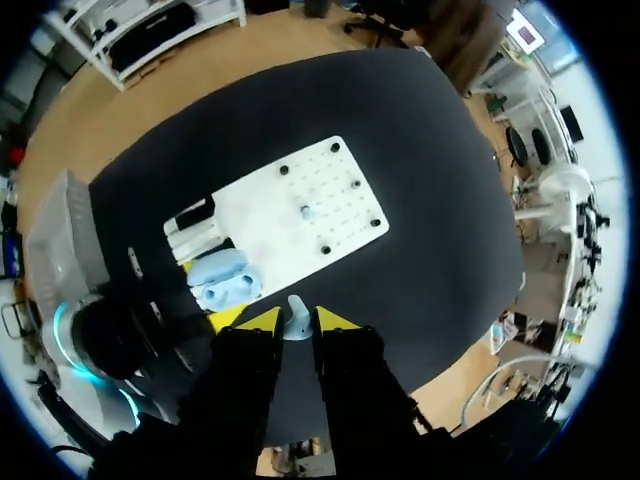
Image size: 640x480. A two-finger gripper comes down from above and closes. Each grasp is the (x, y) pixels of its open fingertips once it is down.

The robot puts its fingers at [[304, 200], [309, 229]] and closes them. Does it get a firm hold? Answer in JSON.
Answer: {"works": false, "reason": "slips"}

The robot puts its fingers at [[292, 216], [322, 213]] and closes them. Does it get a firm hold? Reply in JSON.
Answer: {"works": true}

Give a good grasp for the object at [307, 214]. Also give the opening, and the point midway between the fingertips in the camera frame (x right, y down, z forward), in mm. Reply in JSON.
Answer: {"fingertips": [[291, 217], [322, 209]], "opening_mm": 43, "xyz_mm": [1, -26, 280]}

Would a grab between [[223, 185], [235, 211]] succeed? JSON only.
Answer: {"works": false, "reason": "slips"}

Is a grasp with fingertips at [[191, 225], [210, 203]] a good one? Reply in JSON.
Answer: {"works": false, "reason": "too_narrow"}

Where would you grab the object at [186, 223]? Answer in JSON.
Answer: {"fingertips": [[195, 202], [206, 228]]}

